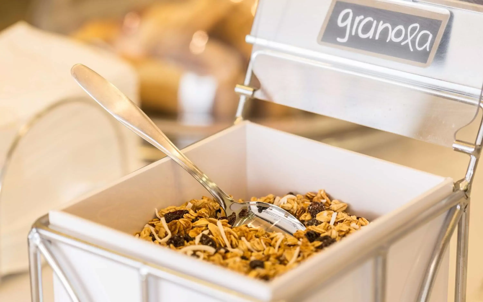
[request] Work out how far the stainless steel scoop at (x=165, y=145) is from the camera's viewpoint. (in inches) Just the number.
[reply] 23.8
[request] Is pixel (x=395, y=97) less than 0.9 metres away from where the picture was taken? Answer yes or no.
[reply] yes
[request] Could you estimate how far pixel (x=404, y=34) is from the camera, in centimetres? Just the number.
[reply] 61.8
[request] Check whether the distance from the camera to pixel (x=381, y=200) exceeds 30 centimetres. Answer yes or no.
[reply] yes
